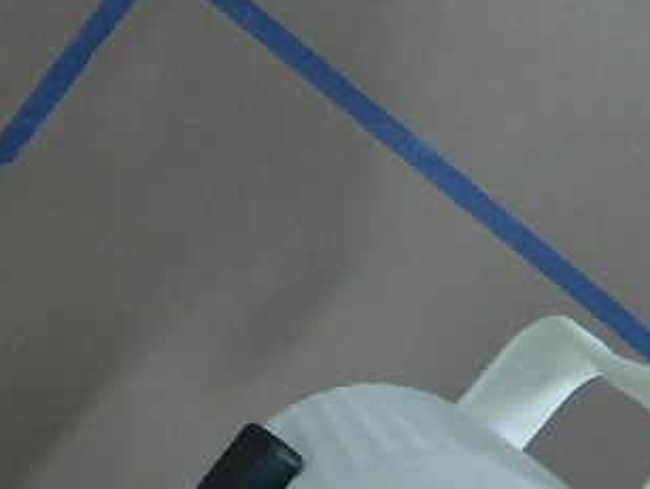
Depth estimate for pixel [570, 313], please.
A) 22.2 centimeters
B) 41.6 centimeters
B
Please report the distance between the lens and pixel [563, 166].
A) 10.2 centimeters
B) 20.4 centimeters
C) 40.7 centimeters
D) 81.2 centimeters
C
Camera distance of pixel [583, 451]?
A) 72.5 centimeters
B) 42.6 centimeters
B
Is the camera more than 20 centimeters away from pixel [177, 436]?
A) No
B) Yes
B
